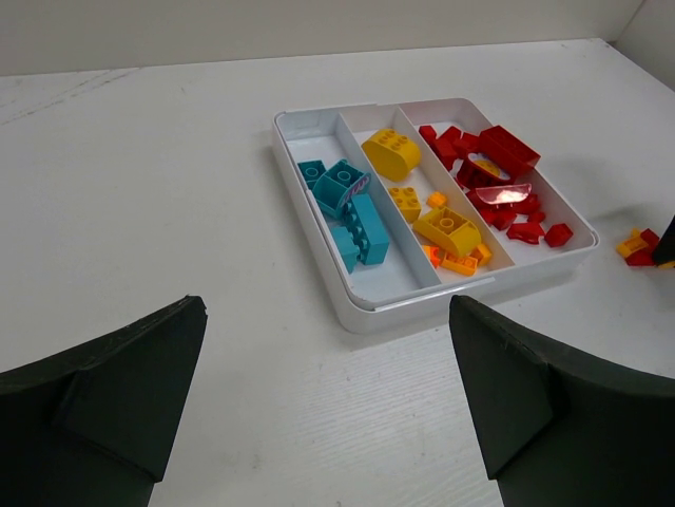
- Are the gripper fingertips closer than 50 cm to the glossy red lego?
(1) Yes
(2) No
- 1
